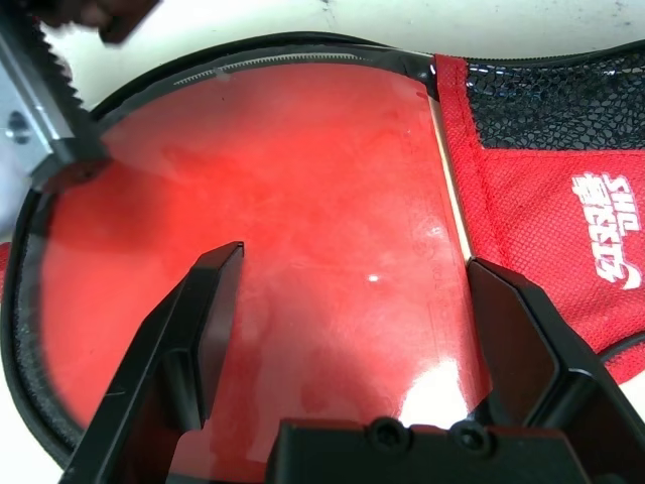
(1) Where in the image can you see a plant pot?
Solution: I don't see any plant pot in this image.
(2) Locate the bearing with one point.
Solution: The camera can't see the bearing from here.
